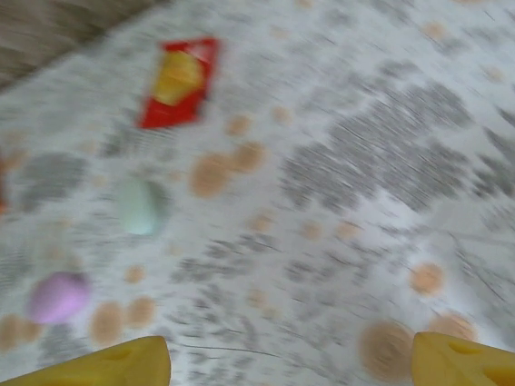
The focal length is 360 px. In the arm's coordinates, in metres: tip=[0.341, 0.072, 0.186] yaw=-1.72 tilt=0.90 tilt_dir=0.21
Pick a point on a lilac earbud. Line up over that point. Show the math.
Lilac earbud: pixel (60, 295)
Where the gripper would land: (389, 356)
Offset right in the picture ≈ -0.295 m
Offset up in the picture ≈ 0.060 m
Picture right, in the arm's axes = (cos(yaw), sin(yaw)) = (cos(-1.72), sin(-1.72)) = (-0.149, -0.989)
Picture up, in the arm's axes = (-sin(yaw), cos(yaw)) = (0.989, -0.149)
Move = offset right * picture right + offset up * picture up = -0.295 * (-0.149, -0.989) + 0.060 * (0.989, -0.149) = (0.103, 0.283) m
New position = tip + move = (0.341, 0.072) + (0.103, 0.283) = (0.444, 0.355) m
Length of the move = sqrt(0.103^2 + 0.283^2) = 0.301 m
Lined up to begin with (within 0.02 m)? 0.301 >= 0.02, so no
